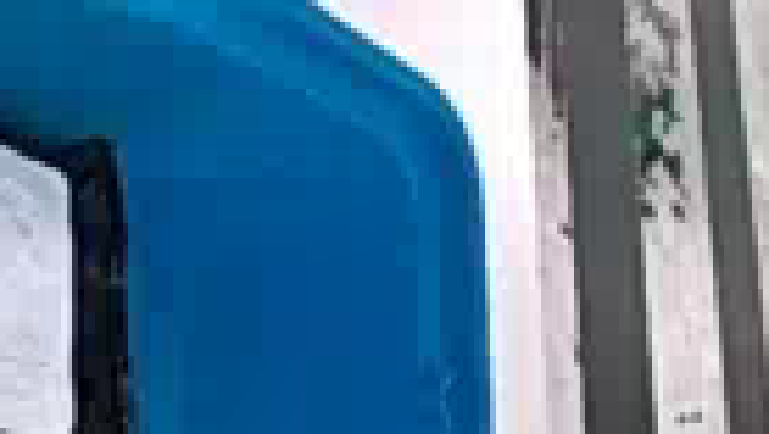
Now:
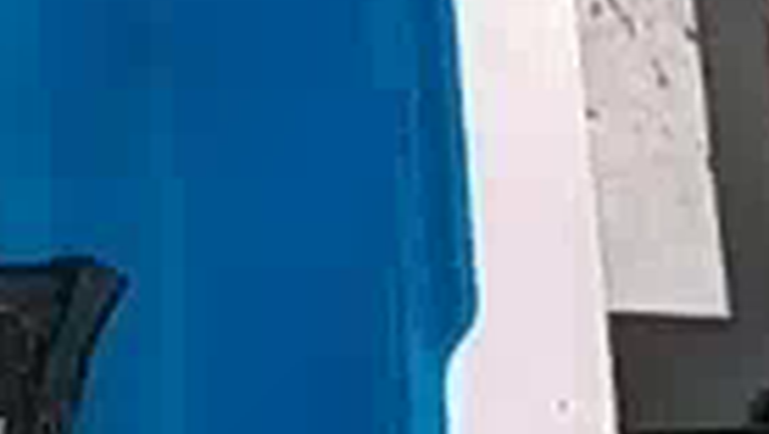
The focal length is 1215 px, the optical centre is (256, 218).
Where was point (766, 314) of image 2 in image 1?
out of view
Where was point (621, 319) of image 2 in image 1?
out of view
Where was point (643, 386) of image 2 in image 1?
out of view
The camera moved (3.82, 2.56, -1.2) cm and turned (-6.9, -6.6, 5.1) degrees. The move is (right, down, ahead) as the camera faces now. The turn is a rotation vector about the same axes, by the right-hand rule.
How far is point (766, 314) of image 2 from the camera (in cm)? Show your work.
Same point in image 1: out of view, so can't triangulate
Estimated depth ≈ 220.1 cm
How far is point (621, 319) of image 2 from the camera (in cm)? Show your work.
Same point in image 1: out of view, so can't triangulate
Estimated depth ≈ 186.5 cm
